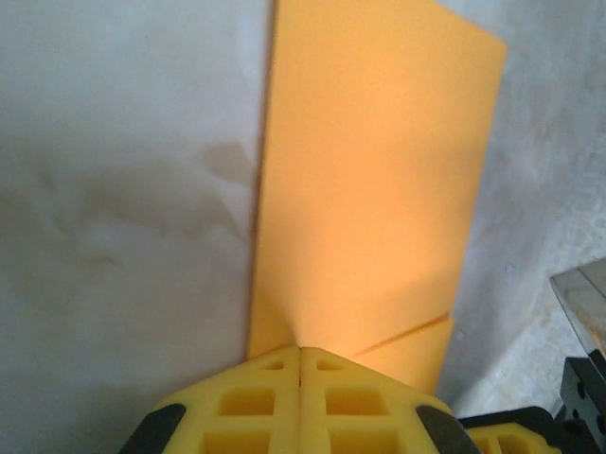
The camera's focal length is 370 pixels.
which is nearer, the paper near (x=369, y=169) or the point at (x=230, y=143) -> the point at (x=230, y=143)
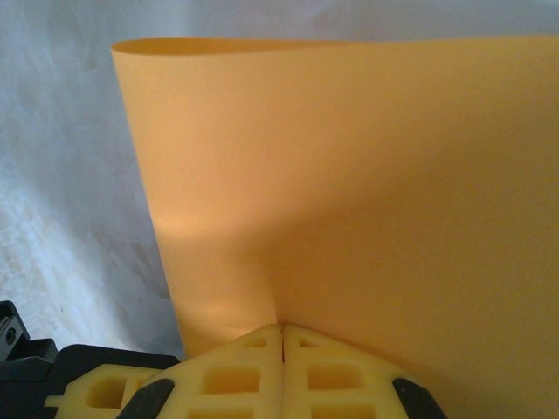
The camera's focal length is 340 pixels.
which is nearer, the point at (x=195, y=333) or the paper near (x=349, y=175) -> the paper near (x=349, y=175)
